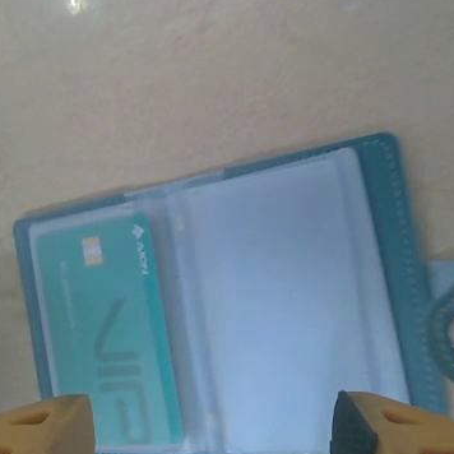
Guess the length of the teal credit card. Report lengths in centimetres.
8.9 centimetres
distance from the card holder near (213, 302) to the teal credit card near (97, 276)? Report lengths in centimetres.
5.0 centimetres
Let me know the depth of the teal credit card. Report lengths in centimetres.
19.7 centimetres
